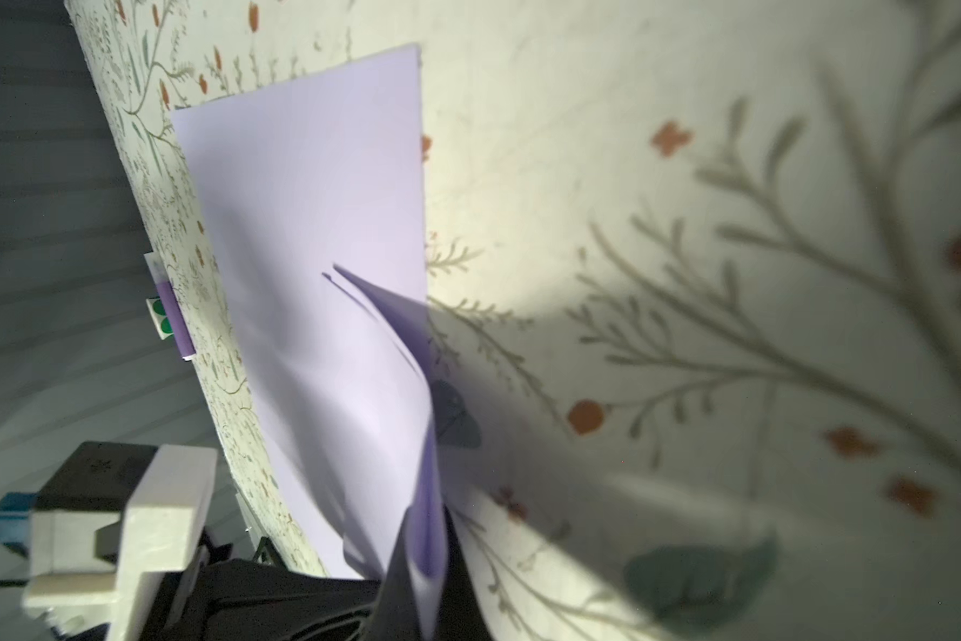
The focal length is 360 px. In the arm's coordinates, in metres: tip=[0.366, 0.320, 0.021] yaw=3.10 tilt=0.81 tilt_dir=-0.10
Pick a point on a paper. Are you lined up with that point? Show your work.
Paper: at (304, 152)
Going straight down, the gripper lands at: (468, 494)
Error right in the picture ≈ -0.068 m
Error up in the picture ≈ 0.082 m
Picture right, in the arm's axes = (cos(yaw), sin(yaw)) = (cos(3.10), sin(3.10)) = (-0.999, 0.042)
Picture up, in the arm's axes = (-sin(yaw), cos(yaw)) = (-0.042, -0.999)
Move = error right × picture right + error up × picture up = -0.068 × (-0.999, 0.042) + 0.082 × (-0.042, -0.999) = (0.064, -0.085) m
Target = tip + move = (0.366, 0.320) + (0.064, -0.085) = (0.430, 0.235) m
Distance to move = √(0.064² + (-0.085)²) = 0.106 m
Lined up (within 0.02 m)? 0.106 ≥ 0.02, so no
